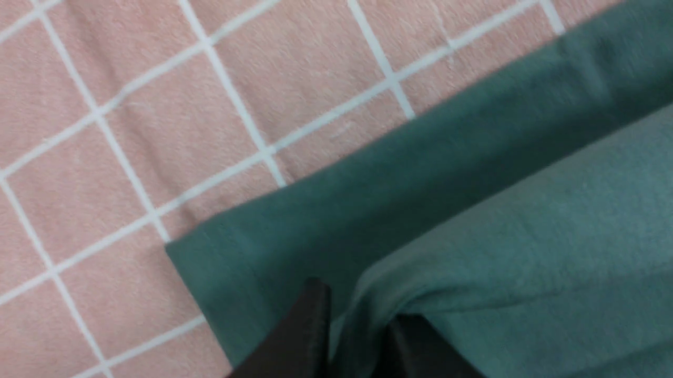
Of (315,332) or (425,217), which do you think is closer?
(315,332)

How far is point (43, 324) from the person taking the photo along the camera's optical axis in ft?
0.63

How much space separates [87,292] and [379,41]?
14.5 cm

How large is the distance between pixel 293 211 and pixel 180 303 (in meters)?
0.06

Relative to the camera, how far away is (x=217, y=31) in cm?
16.2

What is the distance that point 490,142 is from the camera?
0.473ft

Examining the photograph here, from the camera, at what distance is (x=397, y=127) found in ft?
0.50

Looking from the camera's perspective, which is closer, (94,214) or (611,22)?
(611,22)

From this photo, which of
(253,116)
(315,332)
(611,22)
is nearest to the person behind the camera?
(315,332)

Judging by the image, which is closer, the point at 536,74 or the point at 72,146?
the point at 536,74

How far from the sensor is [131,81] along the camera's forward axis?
171mm

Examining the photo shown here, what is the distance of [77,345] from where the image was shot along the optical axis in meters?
0.19

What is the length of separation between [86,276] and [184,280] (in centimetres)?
4.2

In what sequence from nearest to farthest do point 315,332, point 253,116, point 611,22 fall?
point 315,332, point 611,22, point 253,116

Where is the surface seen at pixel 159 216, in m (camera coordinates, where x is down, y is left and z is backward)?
(0.008, 0.067, -0.176)

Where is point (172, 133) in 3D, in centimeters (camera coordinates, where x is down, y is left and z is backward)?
(-2.2, 6.0, -17.1)

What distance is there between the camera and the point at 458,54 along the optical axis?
0.15 metres

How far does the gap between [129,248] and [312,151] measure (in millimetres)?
81

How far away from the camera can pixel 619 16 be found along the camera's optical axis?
5.41 inches

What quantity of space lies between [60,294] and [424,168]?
14.9 centimetres

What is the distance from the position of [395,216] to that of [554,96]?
59 millimetres

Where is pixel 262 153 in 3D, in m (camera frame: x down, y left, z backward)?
(-0.014, 0.027, -0.164)

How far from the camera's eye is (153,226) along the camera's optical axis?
177mm
